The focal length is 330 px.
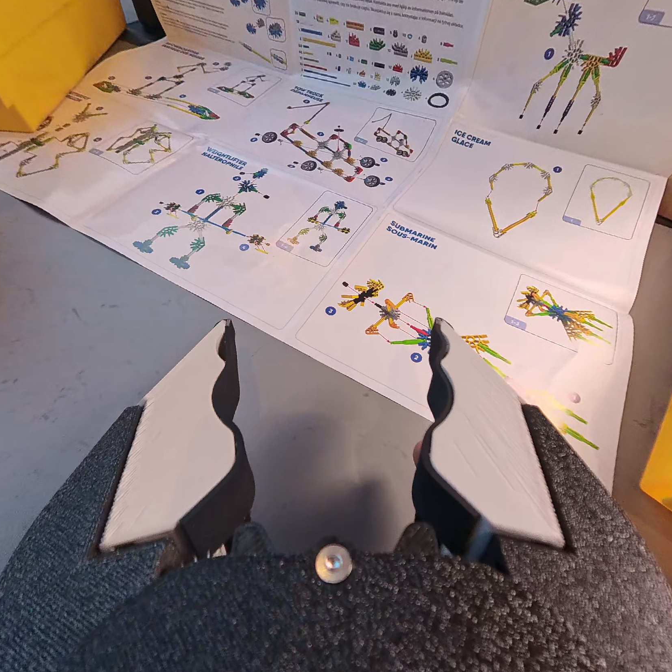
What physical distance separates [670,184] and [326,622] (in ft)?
1.309

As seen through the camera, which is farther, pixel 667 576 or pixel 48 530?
pixel 667 576

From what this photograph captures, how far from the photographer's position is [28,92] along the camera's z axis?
297mm

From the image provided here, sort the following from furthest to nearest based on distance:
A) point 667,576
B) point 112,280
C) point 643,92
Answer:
point 643,92, point 112,280, point 667,576

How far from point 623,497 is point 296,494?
0.162m

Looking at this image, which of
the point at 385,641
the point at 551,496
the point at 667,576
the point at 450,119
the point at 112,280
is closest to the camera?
the point at 385,641

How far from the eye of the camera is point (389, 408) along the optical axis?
17.8cm

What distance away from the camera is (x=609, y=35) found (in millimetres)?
251

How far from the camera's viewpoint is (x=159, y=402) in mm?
88

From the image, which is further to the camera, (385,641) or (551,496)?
(551,496)

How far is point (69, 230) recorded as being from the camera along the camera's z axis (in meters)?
0.242

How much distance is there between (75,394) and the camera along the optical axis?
6.85 inches

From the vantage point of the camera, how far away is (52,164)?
28.2cm

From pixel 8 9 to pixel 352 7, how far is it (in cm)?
27.8

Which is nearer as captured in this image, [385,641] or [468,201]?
[385,641]

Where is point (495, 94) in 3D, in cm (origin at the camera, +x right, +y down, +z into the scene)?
(14.4, -21.6, 30.6)

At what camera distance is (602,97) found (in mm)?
271

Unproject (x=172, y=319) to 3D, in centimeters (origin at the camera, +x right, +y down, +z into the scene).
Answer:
(-10.2, -0.9, 20.5)

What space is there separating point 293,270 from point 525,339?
6.28 inches

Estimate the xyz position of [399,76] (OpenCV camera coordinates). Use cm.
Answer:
(6.3, -25.4, 33.7)

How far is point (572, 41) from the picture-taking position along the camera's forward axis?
0.263 metres

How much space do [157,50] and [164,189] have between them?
0.873ft

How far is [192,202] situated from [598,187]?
0.336 metres
